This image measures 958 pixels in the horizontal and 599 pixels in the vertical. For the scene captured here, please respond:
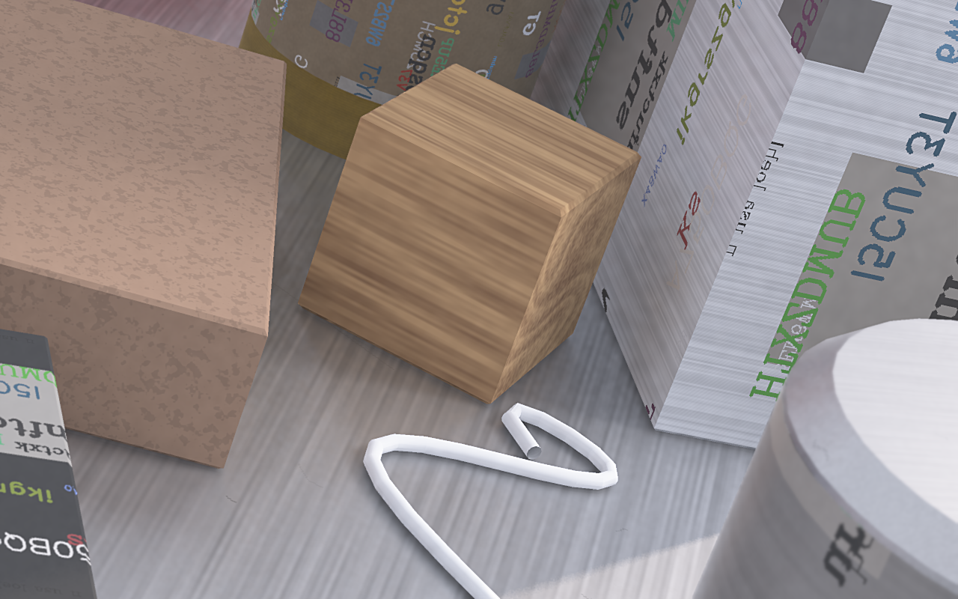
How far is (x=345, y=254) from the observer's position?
1.815 ft

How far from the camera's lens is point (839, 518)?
0.304 metres

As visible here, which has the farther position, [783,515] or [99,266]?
[99,266]

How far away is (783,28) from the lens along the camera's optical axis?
54.1cm

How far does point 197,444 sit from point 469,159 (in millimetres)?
81

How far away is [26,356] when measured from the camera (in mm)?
452

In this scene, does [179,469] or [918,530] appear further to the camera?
[179,469]

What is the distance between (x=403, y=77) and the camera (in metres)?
0.619

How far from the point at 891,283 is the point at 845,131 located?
0.117ft

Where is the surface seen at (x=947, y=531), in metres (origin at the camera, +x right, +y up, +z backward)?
(0.048, -0.024, -0.298)

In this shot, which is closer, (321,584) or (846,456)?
(846,456)

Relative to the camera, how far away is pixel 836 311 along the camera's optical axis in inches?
21.94

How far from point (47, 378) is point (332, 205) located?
4.47 inches

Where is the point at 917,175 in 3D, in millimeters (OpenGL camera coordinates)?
(83, 23, -545)

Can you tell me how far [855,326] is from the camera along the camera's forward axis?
0.560 metres

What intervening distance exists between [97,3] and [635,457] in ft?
0.608

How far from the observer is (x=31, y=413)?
43.8 centimetres

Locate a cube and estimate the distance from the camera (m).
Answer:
(467, 230), 0.541 m
